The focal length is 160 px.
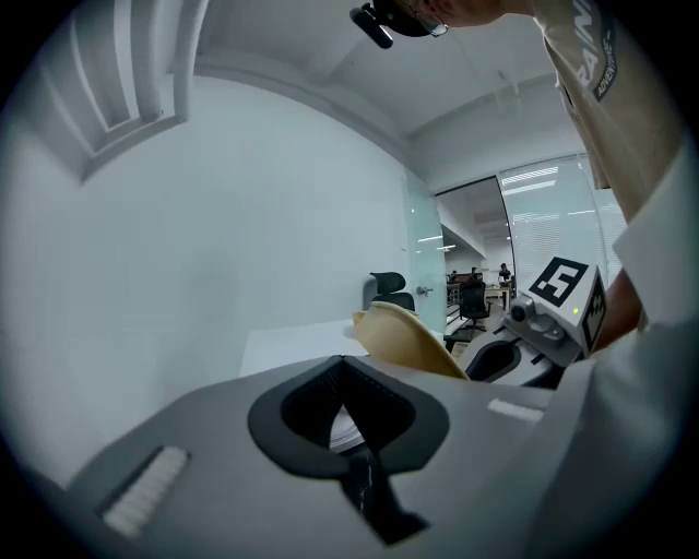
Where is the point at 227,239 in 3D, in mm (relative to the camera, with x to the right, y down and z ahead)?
(-575, -181, 673)

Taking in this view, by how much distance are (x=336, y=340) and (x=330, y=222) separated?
85.2 centimetres

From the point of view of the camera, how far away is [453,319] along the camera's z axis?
3.117m

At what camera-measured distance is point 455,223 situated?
3156 mm

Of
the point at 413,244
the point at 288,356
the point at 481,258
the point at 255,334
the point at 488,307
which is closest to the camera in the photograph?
the point at 288,356

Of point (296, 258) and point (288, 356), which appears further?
point (296, 258)

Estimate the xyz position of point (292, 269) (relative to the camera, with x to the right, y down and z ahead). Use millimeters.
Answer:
(-310, -47, 878)

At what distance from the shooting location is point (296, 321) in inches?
34.41

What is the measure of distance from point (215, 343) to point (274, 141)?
1.185 m

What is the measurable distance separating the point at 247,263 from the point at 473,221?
190.56 inches

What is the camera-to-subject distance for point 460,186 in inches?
70.40

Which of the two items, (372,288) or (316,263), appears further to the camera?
(372,288)

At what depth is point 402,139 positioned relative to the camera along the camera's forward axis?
209.3cm

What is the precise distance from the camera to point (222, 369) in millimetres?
614

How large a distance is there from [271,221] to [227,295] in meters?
0.439

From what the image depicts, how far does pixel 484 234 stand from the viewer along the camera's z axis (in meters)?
3.556

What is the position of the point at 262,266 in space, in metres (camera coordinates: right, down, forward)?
(-0.434, -0.054, 0.778)

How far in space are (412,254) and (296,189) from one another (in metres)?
1.235

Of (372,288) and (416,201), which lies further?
(416,201)

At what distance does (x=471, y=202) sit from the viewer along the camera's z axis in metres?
2.961

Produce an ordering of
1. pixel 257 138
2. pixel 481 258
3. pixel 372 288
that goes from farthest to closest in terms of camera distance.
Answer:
pixel 481 258 → pixel 372 288 → pixel 257 138

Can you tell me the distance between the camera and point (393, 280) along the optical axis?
3.893 ft

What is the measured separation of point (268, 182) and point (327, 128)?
30.40 inches
